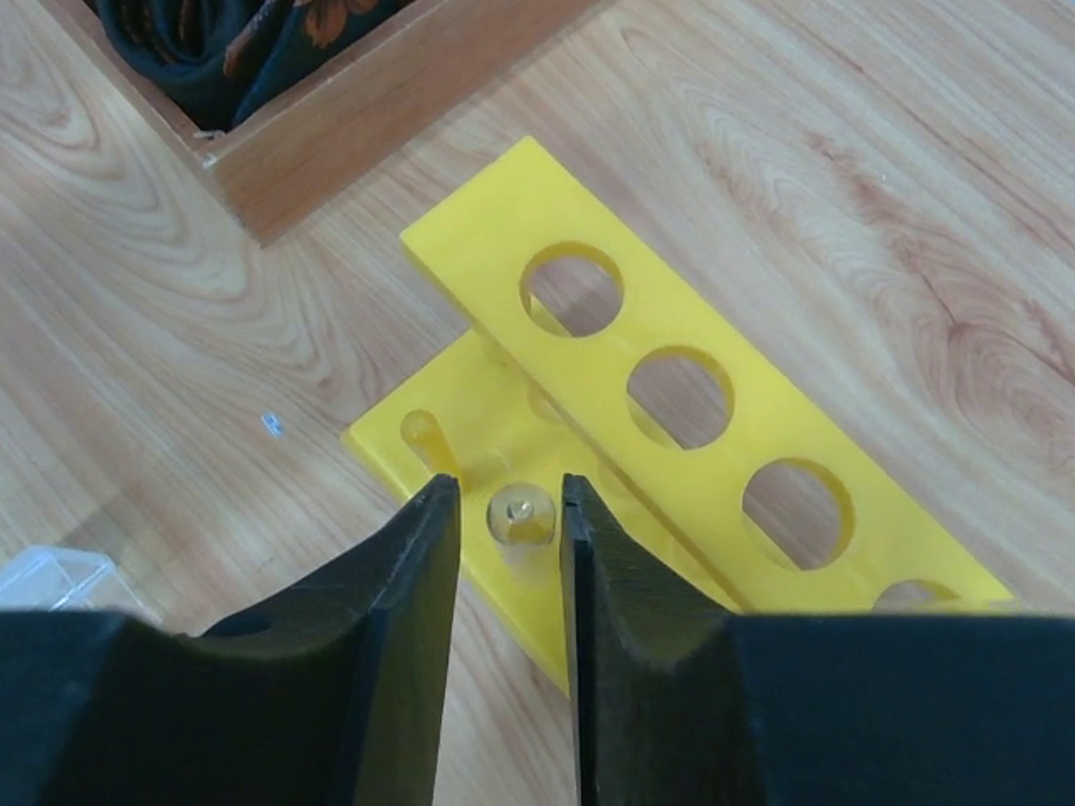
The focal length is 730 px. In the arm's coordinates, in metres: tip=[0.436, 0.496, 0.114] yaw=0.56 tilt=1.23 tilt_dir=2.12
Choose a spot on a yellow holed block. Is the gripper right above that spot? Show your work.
Yellow holed block: at (508, 415)
Going straight down, the gripper lands at: (511, 545)
Gap right in the picture ≈ -0.001 m
Gap up in the picture ≈ 0.040 m
Picture right, in the arm's axes = (cos(yaw), sin(yaw)) = (cos(0.56), sin(0.56)) = (0.847, 0.531)
Picture up, in the arm's axes = (-sin(yaw), cos(yaw)) = (-0.531, 0.847)
Move = gap right × picture right + gap up × picture up = -0.001 × (0.847, 0.531) + 0.040 × (-0.531, 0.847) = (-0.022, 0.033) m
New position = tip + move = (0.436, 0.496) + (-0.022, 0.033) = (0.414, 0.529) m
Distance to move = √((-0.022)² + 0.033²) = 0.040 m
Lined up (within 0.02 m)? 0.040 ≥ 0.02, so no
